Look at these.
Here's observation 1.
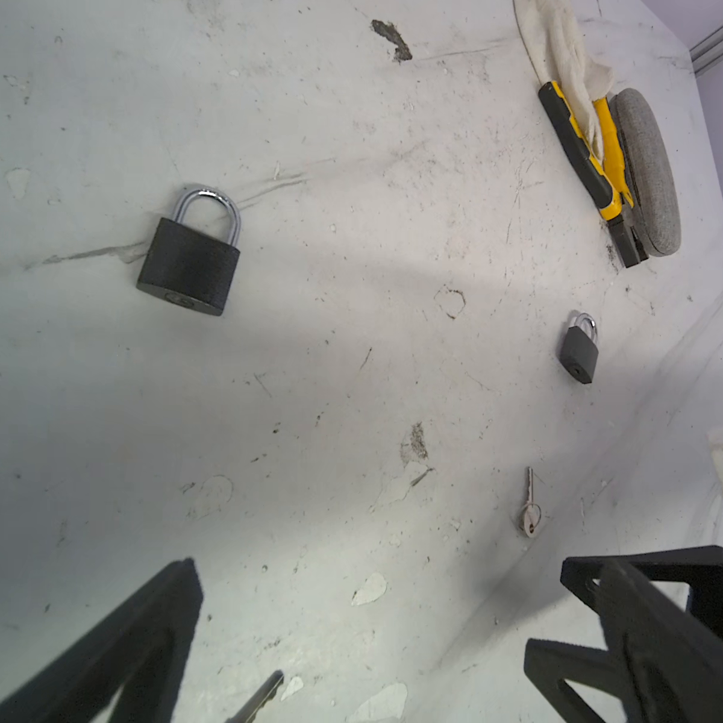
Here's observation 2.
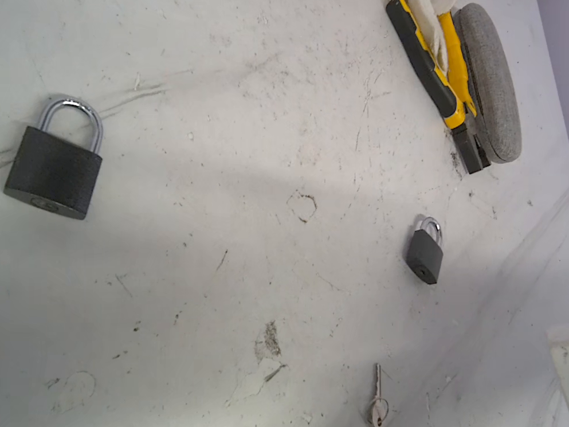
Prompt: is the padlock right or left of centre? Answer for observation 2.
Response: Left

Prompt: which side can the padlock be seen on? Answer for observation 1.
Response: Left

